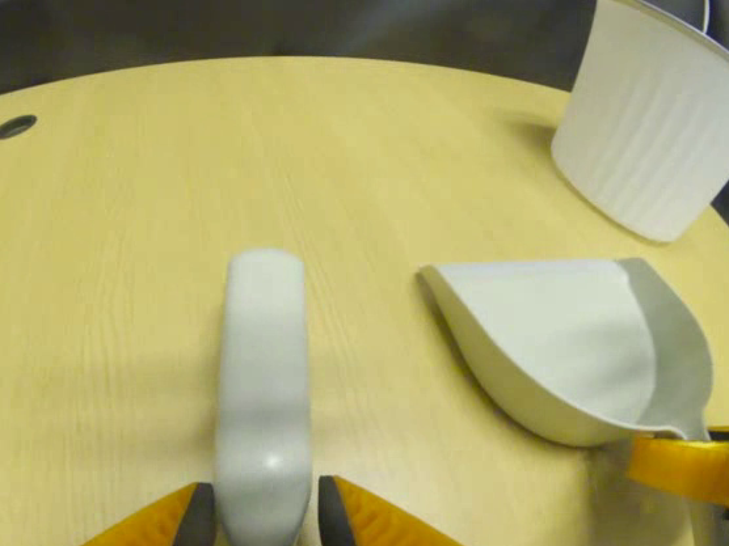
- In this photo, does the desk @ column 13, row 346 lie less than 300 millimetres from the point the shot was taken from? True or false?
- True.
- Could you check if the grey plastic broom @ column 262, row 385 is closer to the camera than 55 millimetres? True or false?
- False.
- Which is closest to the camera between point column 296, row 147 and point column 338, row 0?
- Point column 296, row 147.
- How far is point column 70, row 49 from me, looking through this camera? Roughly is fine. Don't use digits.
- Four hundred fourteen millimetres.
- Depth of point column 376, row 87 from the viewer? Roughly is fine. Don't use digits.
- Five hundred twenty millimetres.
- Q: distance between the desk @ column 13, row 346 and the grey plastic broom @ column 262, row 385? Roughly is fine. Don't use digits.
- One hundred seventy-five millimetres.
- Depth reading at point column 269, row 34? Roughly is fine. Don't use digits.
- Five hundred twenty-four millimetres.
